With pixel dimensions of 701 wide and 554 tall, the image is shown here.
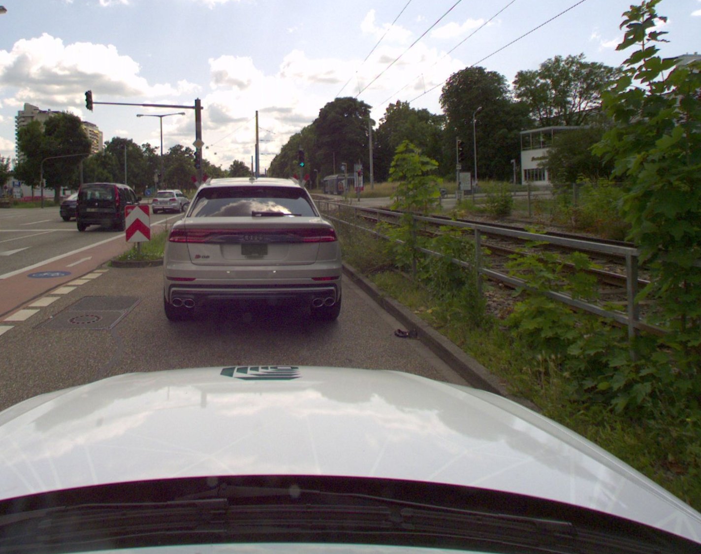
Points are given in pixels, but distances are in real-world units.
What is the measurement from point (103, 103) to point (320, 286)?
65.4 ft

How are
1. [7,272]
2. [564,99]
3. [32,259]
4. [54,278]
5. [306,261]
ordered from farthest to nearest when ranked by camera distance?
[564,99], [32,259], [7,272], [54,278], [306,261]

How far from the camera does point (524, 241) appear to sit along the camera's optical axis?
15.1 feet

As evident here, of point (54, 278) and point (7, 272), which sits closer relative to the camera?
point (54, 278)

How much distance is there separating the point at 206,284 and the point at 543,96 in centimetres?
7856

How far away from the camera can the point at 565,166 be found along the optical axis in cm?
2566

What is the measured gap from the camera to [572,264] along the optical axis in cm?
392

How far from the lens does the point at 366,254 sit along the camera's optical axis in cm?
837

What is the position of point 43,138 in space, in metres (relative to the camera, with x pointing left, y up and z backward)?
(37.45, 16.10, -50.55)

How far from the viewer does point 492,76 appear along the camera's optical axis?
73.7 metres

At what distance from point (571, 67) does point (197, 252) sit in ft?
272

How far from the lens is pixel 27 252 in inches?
412

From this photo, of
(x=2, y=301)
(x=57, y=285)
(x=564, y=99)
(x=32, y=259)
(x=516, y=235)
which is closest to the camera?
(x=516, y=235)

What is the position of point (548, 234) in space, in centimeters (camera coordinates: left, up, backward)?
(-147, 36, -408)

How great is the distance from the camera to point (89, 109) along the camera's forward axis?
19.1m

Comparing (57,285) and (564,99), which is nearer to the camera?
(57,285)

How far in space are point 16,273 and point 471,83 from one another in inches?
2886

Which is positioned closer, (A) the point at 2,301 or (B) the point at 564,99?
(A) the point at 2,301

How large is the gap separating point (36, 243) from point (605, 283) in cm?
1360

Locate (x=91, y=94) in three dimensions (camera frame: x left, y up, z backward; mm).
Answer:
(11786, 8036, -18964)

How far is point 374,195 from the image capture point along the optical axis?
51.9 meters

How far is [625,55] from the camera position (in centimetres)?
305

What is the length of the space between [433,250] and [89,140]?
62600mm
